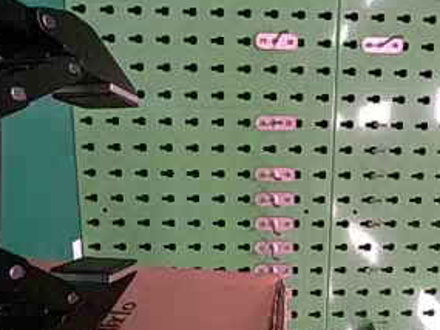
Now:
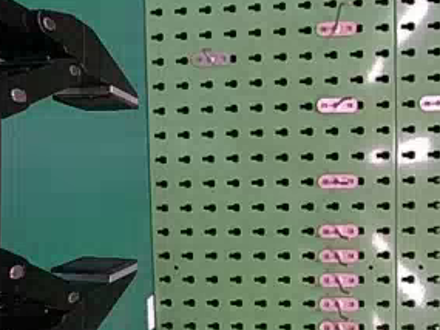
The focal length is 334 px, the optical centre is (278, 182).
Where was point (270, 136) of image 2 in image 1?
[206, 72]
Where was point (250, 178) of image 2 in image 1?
[184, 116]
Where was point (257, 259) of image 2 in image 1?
[190, 202]
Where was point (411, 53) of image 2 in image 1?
out of view
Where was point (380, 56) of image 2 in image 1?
out of view
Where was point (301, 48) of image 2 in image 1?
out of view
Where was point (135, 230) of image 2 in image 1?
[56, 168]
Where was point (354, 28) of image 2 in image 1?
out of view
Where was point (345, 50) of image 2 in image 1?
out of view
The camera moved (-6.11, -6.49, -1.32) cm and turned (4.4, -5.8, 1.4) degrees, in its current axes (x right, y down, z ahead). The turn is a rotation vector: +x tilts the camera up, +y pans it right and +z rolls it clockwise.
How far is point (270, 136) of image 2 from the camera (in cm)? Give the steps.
Same point in image 1: (206, 72)
Lens distortion: small
With the camera's turn undone = (206, 72) rotated by (-4.4, 5.8, -1.4) degrees = (240, 103)
Parallax in y = 103 - 136 = -33 px
Pixels from centre = 103 - 182 = -79 px
Depth = (focal length * move down - pixels from centre * move ahead) / parallax = (334 * (-6.49) - (-79) * (-1.32)) / (-33) = (-2167.66 - 104.28) / (-33) = -2271.94 / (-33) = 68.8 cm
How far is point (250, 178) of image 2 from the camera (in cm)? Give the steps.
Same point in image 1: (184, 116)
Lens distortion: small
With the camera's turn undone = (184, 116) rotated by (-4.4, 5.8, -1.4) degrees = (219, 145)
Parallax in y = 145 - 178 = -33 px
Pixels from centre = 145 - 182 = -37 px
Depth = (focal length * move down - pixels from centre * move ahead) / parallax = (334 * (-6.49) - (-37) * (-1.32)) / (-33) = (-2167.66 - 48.84) / (-33) = -2216.5 / (-33) = 67.2 cm
